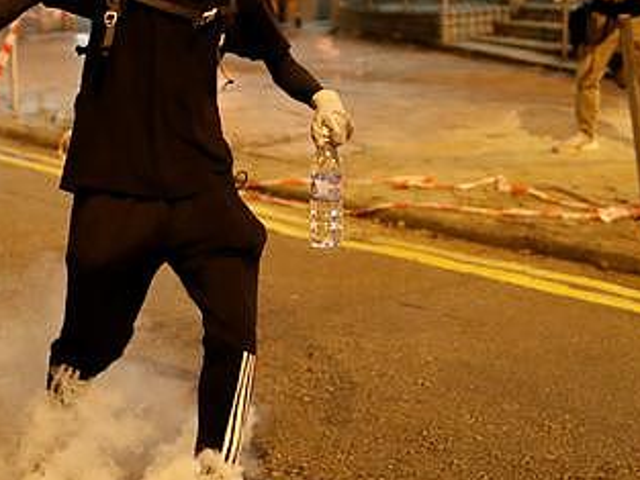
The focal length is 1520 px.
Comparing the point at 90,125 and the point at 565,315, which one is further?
the point at 565,315

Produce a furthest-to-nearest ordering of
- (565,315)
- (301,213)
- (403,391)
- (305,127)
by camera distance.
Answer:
(305,127) → (301,213) → (565,315) → (403,391)

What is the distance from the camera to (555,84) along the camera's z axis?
14.5m

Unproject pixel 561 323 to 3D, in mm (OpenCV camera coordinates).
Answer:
(985, 342, 6381)

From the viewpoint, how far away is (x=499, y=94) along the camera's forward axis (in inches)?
544

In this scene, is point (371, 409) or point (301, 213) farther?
point (301, 213)

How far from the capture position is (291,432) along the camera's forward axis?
4.96m

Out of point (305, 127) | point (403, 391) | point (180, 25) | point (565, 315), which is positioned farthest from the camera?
point (305, 127)

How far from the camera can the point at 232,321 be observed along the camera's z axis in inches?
149

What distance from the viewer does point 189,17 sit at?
373 cm

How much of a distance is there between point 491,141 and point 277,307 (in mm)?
4758

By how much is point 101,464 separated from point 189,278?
2.12ft

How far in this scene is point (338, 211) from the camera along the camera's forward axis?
14.2 ft

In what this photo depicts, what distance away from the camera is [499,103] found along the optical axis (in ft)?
43.4

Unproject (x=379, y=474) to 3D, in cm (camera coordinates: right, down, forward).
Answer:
(17, 70, 459)

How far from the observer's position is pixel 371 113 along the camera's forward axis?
12721mm

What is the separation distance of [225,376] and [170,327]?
2479 millimetres

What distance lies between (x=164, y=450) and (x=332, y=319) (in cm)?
200

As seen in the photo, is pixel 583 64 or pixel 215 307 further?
pixel 583 64

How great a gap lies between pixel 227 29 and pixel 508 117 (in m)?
8.59

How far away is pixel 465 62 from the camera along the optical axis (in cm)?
1653

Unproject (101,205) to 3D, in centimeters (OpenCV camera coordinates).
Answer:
(-55, -9, 378)

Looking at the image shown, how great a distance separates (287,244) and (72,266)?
4171 mm
